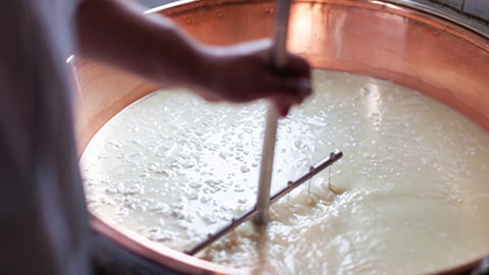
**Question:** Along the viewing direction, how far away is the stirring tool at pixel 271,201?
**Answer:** 7.0 feet

